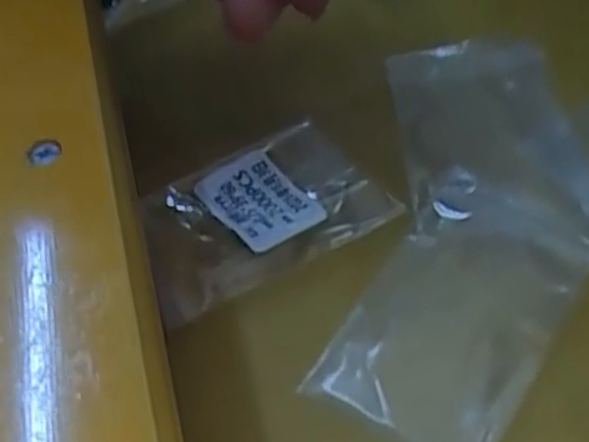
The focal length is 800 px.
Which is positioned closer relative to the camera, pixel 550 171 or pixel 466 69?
pixel 550 171

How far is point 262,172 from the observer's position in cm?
19.2

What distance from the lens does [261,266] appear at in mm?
175

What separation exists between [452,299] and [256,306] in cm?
4.1

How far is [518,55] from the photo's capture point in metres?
0.211

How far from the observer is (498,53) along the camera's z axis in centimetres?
21.2

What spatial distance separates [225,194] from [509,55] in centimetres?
8.6

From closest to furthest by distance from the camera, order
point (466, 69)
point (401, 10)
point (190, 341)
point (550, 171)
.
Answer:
point (190, 341) → point (550, 171) → point (466, 69) → point (401, 10)

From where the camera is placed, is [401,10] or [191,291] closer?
[191,291]

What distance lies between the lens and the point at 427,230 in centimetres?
17.5

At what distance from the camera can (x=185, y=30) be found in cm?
23.0

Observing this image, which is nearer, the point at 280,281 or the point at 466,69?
the point at 280,281

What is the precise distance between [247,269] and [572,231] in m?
0.071

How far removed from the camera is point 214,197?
18.8cm

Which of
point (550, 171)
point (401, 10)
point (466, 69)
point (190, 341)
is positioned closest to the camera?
point (190, 341)

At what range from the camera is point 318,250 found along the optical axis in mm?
178

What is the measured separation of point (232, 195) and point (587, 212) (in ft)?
0.264

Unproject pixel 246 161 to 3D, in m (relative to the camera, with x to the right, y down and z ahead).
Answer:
(-0.012, -0.014, 0.194)

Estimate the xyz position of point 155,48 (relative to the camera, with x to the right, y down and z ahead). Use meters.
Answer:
(-0.041, -0.051, 0.236)

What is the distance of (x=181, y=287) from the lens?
172 millimetres

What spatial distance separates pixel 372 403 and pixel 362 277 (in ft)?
0.098

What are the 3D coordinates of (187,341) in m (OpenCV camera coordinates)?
(-0.022, 0.025, 0.163)
